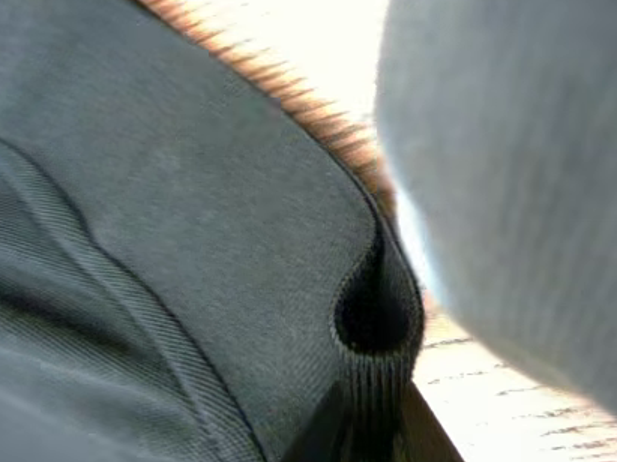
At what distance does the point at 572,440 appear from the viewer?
0.430ft

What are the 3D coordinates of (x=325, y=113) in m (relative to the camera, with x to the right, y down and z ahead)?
(0.005, -0.035, 0.145)

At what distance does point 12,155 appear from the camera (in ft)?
0.610

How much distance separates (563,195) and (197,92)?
0.113 meters

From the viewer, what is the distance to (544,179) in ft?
0.401

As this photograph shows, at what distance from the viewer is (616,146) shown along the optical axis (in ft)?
0.369

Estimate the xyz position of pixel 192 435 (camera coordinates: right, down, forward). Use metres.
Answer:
(-0.038, 0.068, 0.169)

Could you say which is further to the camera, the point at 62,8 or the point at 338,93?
the point at 62,8

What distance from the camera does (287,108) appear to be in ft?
0.490

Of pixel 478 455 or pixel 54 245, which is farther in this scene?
pixel 54 245

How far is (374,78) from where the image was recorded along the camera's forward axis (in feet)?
0.453

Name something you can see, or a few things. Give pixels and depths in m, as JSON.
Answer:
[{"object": "bunched hem", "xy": [123, 255], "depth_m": 0.173}]

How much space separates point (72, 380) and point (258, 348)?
3.04 inches

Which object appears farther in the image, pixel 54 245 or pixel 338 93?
pixel 54 245

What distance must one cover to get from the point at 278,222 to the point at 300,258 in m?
0.013

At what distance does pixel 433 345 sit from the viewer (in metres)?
0.142

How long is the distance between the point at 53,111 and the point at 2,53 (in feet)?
0.098

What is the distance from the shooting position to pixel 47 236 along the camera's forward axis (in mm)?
184
